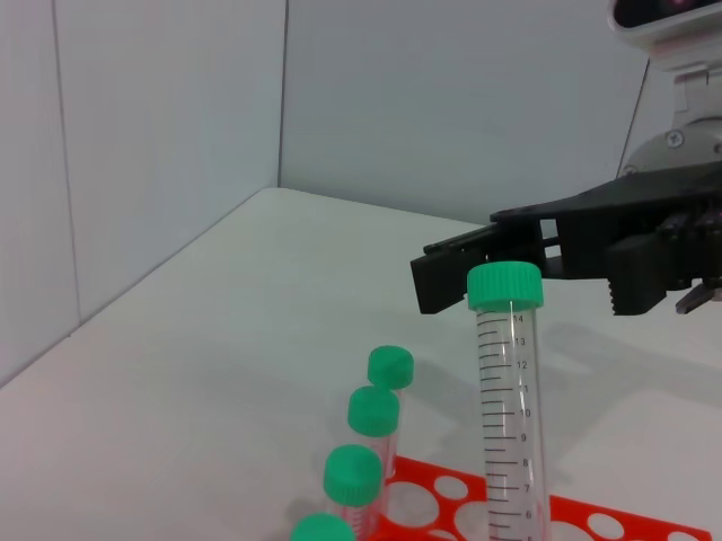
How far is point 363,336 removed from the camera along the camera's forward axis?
1.819ft

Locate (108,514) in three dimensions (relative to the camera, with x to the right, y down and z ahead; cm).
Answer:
(-13.0, 12.8, 36.8)

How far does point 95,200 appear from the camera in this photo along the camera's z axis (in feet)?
1.648

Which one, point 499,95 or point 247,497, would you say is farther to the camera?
point 499,95

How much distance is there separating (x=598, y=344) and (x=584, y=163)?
0.831 feet

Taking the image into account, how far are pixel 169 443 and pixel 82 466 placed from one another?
4.9 cm

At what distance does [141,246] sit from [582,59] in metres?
0.476

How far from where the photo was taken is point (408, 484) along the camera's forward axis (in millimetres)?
337

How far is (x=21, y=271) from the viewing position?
44.5cm

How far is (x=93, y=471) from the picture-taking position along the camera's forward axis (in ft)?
1.288

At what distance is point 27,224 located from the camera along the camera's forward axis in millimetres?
440

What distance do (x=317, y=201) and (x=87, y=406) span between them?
43.1 cm

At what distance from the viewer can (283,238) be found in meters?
0.708

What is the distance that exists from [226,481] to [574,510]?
0.626ft

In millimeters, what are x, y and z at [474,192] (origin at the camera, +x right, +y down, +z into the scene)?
(141, -95, 802)

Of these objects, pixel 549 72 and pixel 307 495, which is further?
pixel 549 72

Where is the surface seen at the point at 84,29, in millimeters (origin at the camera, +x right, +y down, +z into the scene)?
(-173, -157, 446)

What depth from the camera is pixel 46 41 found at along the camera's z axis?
417 mm

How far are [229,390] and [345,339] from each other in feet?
0.365

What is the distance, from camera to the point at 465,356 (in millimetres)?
544

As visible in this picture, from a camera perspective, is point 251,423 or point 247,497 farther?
point 251,423

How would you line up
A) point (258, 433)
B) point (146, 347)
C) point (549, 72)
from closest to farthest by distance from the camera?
point (258, 433) → point (146, 347) → point (549, 72)

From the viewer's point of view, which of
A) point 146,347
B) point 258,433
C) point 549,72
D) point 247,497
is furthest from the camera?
point 549,72
